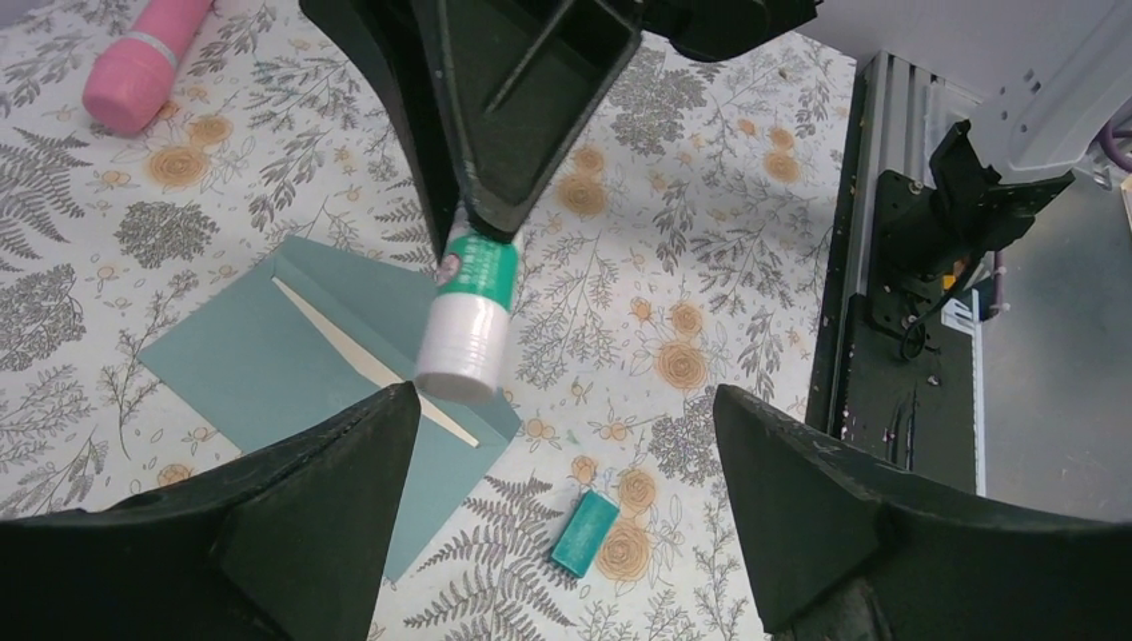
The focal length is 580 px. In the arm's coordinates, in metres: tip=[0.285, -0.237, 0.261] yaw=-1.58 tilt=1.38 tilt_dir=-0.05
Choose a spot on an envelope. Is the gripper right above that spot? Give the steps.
Envelope: pixel (246, 359)
Where the gripper would land: (483, 540)
Offset right in the picture ≈ -0.164 m
Offset up in the picture ≈ 0.106 m
Picture right, in the arm's axes = (cos(yaw), sin(yaw)) = (cos(-1.58), sin(-1.58)) = (-0.009, -1.000)
Picture up, in the arm's axes = (-sin(yaw), cos(yaw)) = (1.000, -0.009)
Move = offset right × picture right + offset up × picture up = -0.164 × (-0.009, -1.000) + 0.106 × (1.000, -0.009) = (0.107, 0.163) m
Target = tip + move = (0.285, -0.237) + (0.107, 0.163) = (0.392, -0.074) m
Length of the move = √(0.107² + 0.163²) = 0.195 m
Lined up (within 0.02 m)? 0.195 ≥ 0.02, so no
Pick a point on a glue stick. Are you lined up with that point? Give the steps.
Glue stick: pixel (469, 314)
Where the gripper would land: (483, 540)
Offset right in the picture ≈ -0.025 m
Offset up in the picture ≈ 0.011 m
Picture right, in the arm's axes = (cos(yaw), sin(yaw)) = (cos(-1.58), sin(-1.58)) = (-0.009, -1.000)
Picture up, in the arm's axes = (-sin(yaw), cos(yaw)) = (1.000, -0.009)
Move = offset right × picture right + offset up × picture up = -0.025 × (-0.009, -1.000) + 0.011 × (1.000, -0.009) = (0.011, 0.025) m
Target = tip + move = (0.285, -0.237) + (0.011, 0.025) = (0.296, -0.212) m
Length of the move = √(0.011² + 0.025²) = 0.027 m
Lined up (within 0.02 m)? 0.027 ≥ 0.02, so no
